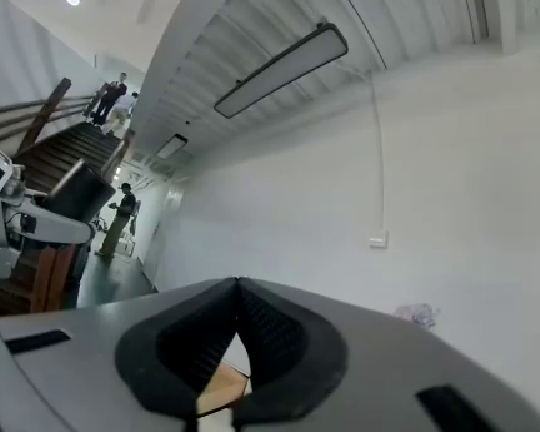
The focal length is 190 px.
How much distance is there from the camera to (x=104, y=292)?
2.144 meters

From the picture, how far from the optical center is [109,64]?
3.309 meters

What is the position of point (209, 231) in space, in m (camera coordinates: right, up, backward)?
(-0.739, -0.197, -2.251)

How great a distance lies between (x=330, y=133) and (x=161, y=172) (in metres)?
4.866

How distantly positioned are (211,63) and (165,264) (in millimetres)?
3080

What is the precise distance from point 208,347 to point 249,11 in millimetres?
1683

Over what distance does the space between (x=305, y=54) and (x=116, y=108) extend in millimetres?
5189

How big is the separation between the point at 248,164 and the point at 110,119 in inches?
170.09

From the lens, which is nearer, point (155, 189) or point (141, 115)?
point (141, 115)

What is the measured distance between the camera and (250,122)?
7.244ft

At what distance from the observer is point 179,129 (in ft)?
8.828

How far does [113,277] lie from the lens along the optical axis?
2748 millimetres

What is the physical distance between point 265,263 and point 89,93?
587.3 centimetres

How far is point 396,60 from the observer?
1026mm

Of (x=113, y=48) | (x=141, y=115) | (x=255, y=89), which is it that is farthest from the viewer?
(x=113, y=48)

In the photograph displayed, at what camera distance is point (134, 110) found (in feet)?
6.496

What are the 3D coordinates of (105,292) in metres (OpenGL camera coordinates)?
(-2.407, -1.267, -2.168)

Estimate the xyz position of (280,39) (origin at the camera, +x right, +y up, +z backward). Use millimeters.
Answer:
(133, 1317, -1073)

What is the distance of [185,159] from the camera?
3.871 metres

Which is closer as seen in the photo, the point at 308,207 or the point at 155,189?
the point at 308,207

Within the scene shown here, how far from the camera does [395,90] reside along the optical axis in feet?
3.455

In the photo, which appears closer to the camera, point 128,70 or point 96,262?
point 96,262

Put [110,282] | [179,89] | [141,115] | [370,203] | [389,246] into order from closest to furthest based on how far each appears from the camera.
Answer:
[389,246] < [370,203] < [179,89] < [141,115] < [110,282]
